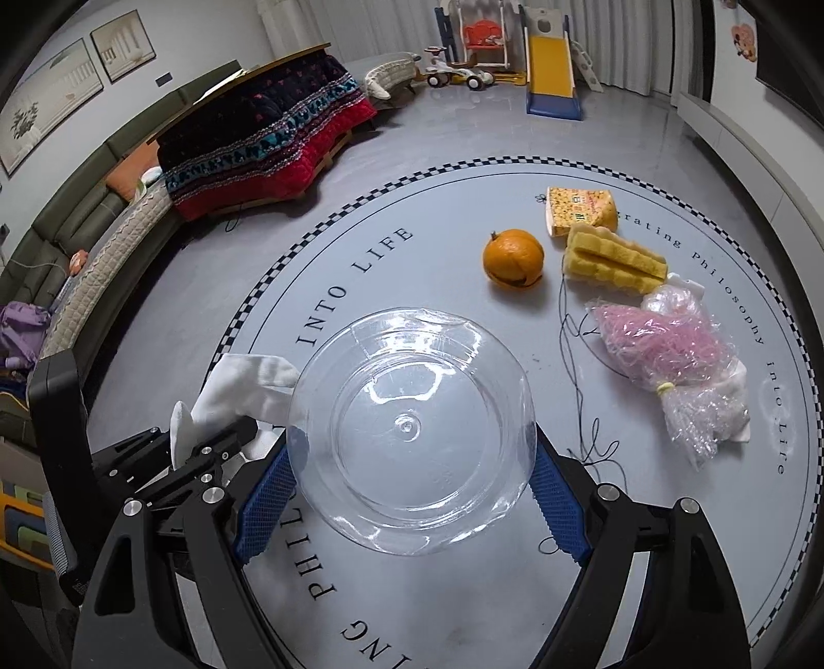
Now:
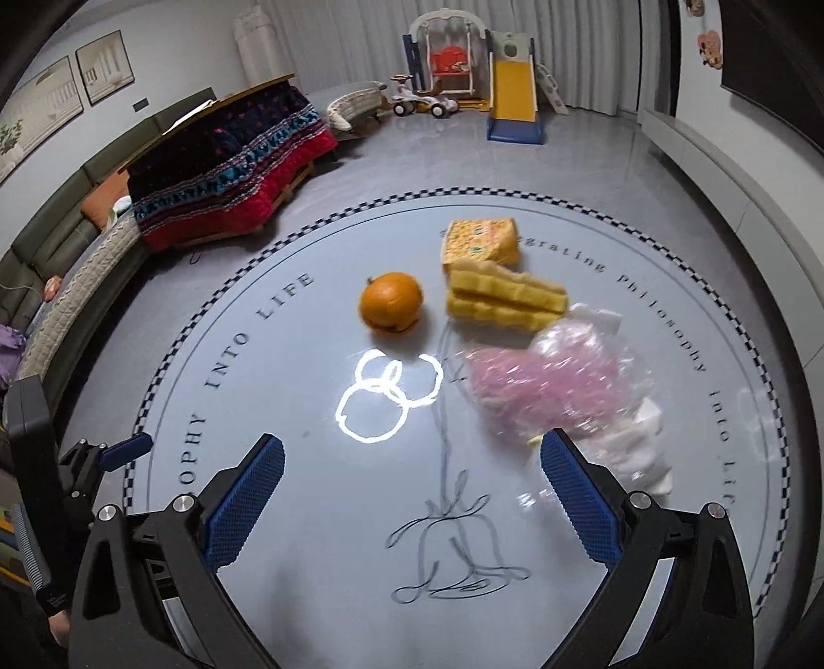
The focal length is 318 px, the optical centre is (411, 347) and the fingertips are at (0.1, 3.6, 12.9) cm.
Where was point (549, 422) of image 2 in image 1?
[674, 371]
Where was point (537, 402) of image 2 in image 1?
[666, 353]
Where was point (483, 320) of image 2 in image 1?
[601, 280]
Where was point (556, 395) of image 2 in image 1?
[680, 348]
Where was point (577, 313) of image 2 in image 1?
[673, 281]
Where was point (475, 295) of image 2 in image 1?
[597, 256]
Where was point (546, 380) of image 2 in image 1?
[672, 334]
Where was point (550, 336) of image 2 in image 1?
[659, 299]
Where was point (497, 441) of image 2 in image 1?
[622, 390]
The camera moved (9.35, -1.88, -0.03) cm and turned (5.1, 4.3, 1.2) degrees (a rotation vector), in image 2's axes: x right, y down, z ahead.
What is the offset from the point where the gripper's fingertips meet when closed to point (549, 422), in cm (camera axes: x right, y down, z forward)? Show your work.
Same point in image 1: (674, 371)
Lens distortion: too large to triangulate
Estimated depth ≈ 18.4 cm
Right of the camera ≈ 8.8 cm
Down from the camera ≈ 4.8 cm
From the fingertips = (right, down, depth) - fingertips = (8.8, 4.8, 18.4) - (0.1, 3.6, 12.9) = (8.7, 1.2, 5.5) cm
Between the fingers? no
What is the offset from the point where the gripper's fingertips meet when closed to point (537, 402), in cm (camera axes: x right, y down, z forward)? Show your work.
Same point in image 1: (666, 353)
Lens distortion: too large to triangulate
Estimated depth ≈ 19.1 cm
Right of the camera ≈ 8.1 cm
Down from the camera ≈ 3.5 cm
From the fingertips = (right, down, depth) - fingertips = (8.1, 3.5, 19.1) - (0.1, 3.6, 12.9) = (8.0, -0.1, 6.2) cm
Between the fingers? no
